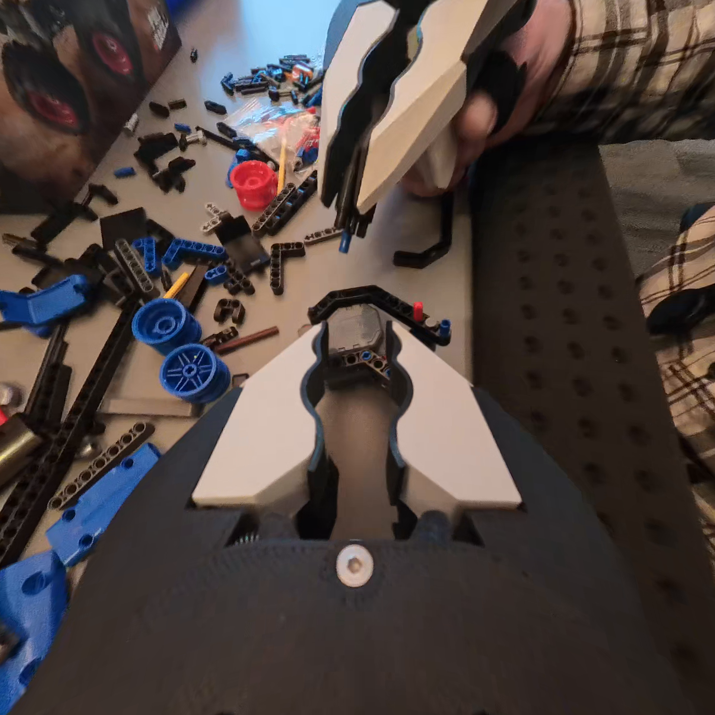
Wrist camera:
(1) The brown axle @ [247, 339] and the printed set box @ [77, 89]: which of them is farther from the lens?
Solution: the printed set box
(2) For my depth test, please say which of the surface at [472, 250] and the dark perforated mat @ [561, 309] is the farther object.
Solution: the surface at [472, 250]
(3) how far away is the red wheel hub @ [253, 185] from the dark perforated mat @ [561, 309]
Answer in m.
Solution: 0.226 m
